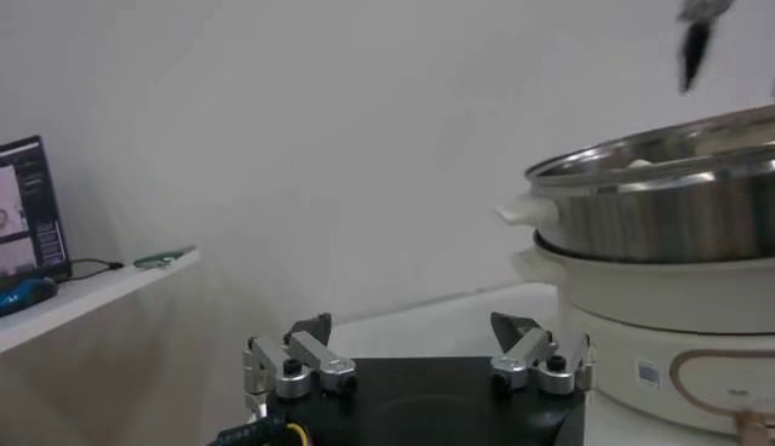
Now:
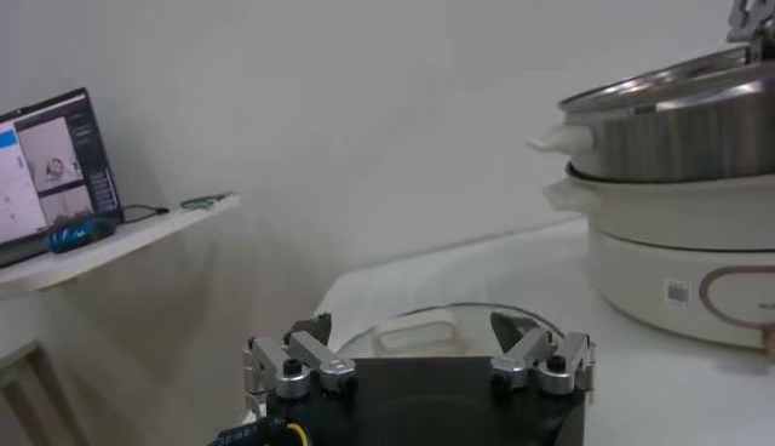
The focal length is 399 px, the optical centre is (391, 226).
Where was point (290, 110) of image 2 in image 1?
[257, 164]
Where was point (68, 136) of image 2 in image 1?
[16, 185]
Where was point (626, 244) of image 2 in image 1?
[595, 319]
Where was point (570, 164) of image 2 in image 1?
[537, 232]
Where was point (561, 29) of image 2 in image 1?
[525, 96]
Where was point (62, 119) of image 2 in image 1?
[11, 167]
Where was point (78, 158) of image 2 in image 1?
[24, 208]
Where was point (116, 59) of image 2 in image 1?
[78, 108]
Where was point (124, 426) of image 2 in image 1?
out of view
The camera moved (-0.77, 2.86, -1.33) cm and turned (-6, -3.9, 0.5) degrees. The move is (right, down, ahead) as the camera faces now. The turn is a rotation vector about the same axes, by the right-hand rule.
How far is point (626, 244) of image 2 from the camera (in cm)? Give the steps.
In image 1: (595, 319)
Lens distortion: small
Corrected for the turn = (595, 319) rotated by (6, 3.9, -0.5) degrees = (627, 277)
Parallax in y = 277 - 244 = 33 px
Pixels from centre = 277 - 226 = 51 px
Depth = (focal length * move down - pixels from centre * move ahead) / parallax = (399 * 2.86 - 51 * (-1.33)) / 33 = (1141.14 - (-67.83)) / 33 = 1208.97 / 33 = 36.6 cm
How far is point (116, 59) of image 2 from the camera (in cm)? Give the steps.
In image 1: (78, 108)
Lens distortion: small
Corrected for the turn = (78, 108) rotated by (6, 3.9, -0.5) degrees = (108, 71)
Parallax in y = 71 - 59 = 12 px
Pixels from centre = 71 - 226 = -155 px
Depth = (focal length * move down - pixels from centre * move ahead) / parallax = (399 * 2.86 - (-155) * (-1.33)) / 12 = (1141.14 - 206.15) / 12 = 934.99 / 12 = 77.9 cm
